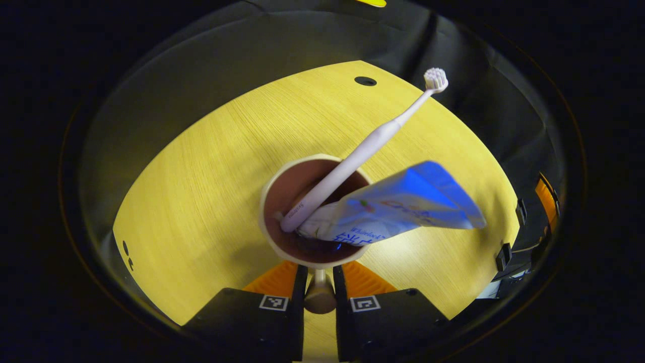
Q: How far back is the surface at x=417, y=95 relative to the cup seen at x=313, y=210, as seen by the camera in centimeters? Number only.
A: 20.1
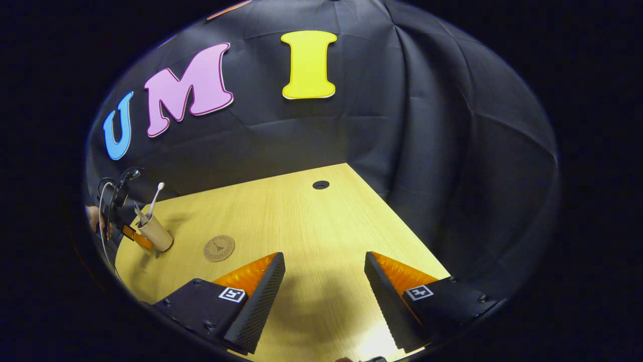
Q: How far back is the surface at x=379, y=222 relative to the surface at x=369, y=249, as seen by the camera in centimeters? Number only.
A: 6.2
